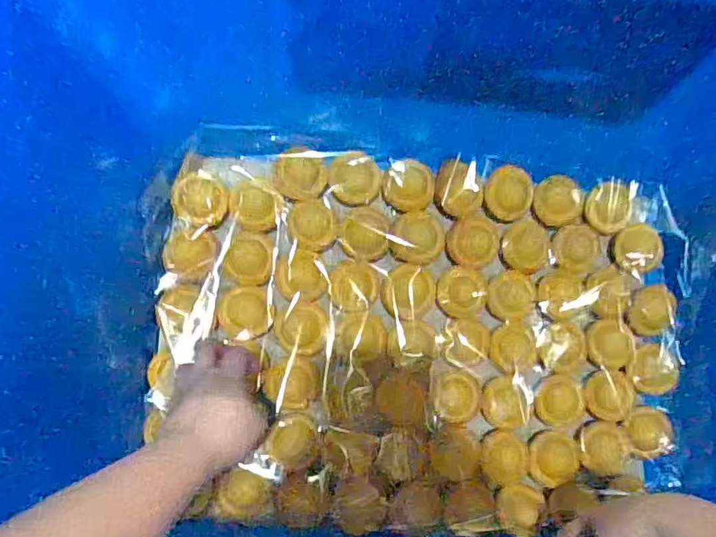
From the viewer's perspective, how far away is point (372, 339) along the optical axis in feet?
2.048

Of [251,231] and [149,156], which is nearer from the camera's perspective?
[149,156]

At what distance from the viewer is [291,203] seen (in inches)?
25.12

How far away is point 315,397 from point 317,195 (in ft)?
0.777

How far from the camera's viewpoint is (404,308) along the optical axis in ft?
2.075

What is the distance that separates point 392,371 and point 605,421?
10.51 inches

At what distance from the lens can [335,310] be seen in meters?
0.626

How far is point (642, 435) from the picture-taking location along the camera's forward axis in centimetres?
61.1

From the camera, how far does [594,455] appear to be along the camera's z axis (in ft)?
2.003

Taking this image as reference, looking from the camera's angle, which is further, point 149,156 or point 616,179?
point 616,179

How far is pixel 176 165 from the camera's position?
0.604 m

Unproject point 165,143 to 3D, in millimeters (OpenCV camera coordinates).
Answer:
(-197, -127, 579)

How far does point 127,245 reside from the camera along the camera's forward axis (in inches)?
21.49

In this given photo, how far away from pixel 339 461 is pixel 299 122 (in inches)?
15.47

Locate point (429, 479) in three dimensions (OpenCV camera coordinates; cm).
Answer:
(8.2, 24.3, 59.3)

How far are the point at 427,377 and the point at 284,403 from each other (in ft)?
0.547

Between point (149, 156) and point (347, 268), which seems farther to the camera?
point (347, 268)

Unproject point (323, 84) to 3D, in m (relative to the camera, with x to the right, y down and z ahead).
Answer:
(-0.038, -0.207, 0.628)

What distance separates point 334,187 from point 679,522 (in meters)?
0.483

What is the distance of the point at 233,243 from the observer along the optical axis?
622mm

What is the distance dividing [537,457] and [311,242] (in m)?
0.374
